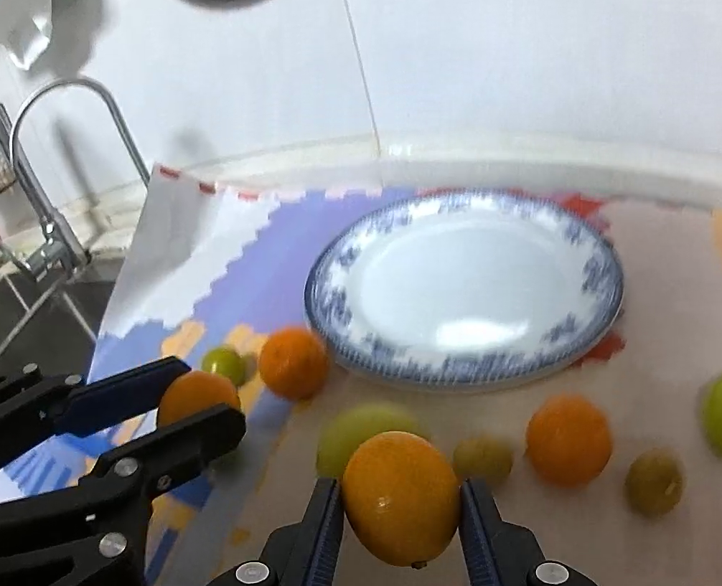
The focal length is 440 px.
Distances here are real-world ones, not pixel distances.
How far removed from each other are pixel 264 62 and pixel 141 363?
0.996 feet

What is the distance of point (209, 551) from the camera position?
188mm

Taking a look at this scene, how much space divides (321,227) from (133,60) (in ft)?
1.092

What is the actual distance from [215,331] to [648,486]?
30.5cm

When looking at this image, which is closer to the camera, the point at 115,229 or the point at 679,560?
the point at 679,560

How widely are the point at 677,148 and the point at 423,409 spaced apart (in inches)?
12.32

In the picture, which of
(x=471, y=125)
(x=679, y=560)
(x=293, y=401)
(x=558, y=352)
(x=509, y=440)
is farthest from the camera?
(x=471, y=125)

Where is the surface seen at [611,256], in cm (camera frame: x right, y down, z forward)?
(17.2, -3.2, 27.3)

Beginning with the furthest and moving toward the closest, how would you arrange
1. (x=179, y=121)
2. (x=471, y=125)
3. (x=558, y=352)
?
(x=179, y=121), (x=471, y=125), (x=558, y=352)

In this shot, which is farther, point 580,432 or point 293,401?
point 293,401

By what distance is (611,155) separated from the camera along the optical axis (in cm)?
32.5

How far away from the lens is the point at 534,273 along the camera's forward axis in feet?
0.953

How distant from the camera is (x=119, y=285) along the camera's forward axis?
1.346ft

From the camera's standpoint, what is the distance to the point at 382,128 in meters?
0.405

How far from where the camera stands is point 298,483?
210 mm

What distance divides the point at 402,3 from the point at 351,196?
197 mm

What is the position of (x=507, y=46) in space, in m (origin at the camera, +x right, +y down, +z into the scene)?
(0.112, -0.208, 0.310)

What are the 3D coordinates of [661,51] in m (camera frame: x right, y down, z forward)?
(0.224, -0.206, 0.252)

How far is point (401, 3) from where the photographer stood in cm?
31.6

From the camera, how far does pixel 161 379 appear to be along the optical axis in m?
0.156

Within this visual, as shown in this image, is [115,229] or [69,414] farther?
[115,229]

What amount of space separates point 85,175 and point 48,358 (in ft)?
0.957

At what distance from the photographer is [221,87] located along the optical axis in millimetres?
429
